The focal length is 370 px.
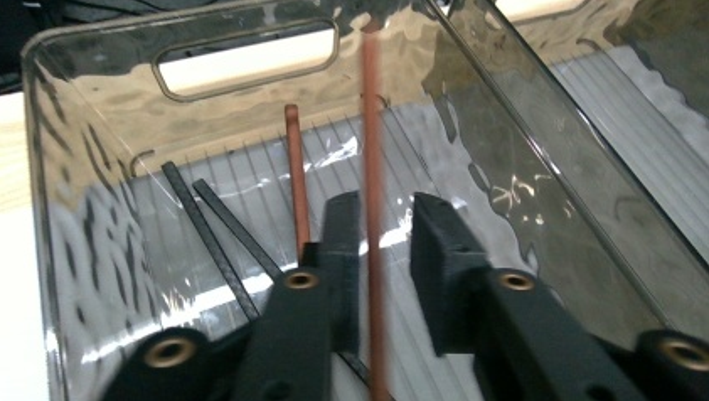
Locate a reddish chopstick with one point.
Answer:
[373,208]

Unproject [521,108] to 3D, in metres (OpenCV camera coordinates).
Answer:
(0.074, -0.041, 0.162)

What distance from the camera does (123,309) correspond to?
130 mm

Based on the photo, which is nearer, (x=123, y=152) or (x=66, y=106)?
(x=66, y=106)

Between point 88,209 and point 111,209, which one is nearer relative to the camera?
point 88,209

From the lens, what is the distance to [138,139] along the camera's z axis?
183 millimetres

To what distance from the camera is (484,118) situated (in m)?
0.150

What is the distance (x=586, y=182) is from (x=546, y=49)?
157mm

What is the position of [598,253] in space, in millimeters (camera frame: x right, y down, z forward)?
(79, 17, 118)

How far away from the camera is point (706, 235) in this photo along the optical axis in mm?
209

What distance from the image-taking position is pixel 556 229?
0.431ft

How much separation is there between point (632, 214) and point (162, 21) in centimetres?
18.8

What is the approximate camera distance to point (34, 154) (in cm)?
10.6

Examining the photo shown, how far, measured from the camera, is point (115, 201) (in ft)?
0.513

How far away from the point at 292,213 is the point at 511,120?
4.31 inches

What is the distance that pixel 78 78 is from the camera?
14.5 cm

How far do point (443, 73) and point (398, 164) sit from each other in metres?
0.057

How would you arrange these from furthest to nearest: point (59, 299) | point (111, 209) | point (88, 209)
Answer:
point (111, 209), point (88, 209), point (59, 299)
